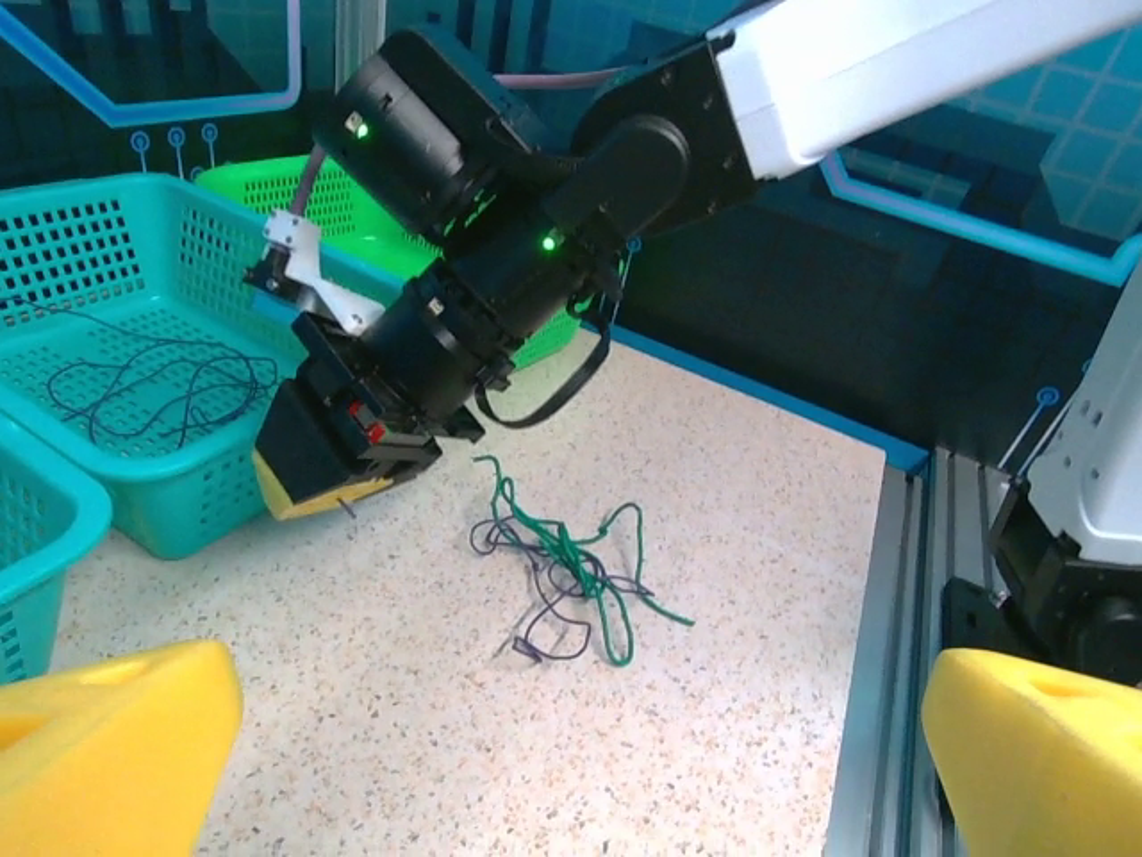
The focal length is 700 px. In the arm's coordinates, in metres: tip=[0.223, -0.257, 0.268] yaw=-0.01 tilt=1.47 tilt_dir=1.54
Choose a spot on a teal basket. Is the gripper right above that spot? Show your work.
Teal basket: pixel (54, 509)
Where the gripper would land: below the picture
Gap right in the picture ≈ -0.208 m
Gap up in the picture ≈ 0.172 m
Picture right, in the arm's axes = (cos(yaw), sin(yaw)) = (cos(-0.01), sin(-0.01)) = (1.000, -0.010)
Picture up, in the arm's axes = (-sin(yaw), cos(yaw)) = (0.010, 1.000)
Move = gap right × picture right + gap up × picture up = -0.208 × (1.000, -0.010) + 0.172 × (0.010, 1.000) = (-0.206, 0.174) m
New position = tip + move = (0.223, -0.257) + (-0.206, 0.174) = (0.017, -0.083) m
Distance to move = √((-0.206)² + 0.174²) = 0.270 m
Lined up (within 0.02 m)? 0.270 ≥ 0.02, so no
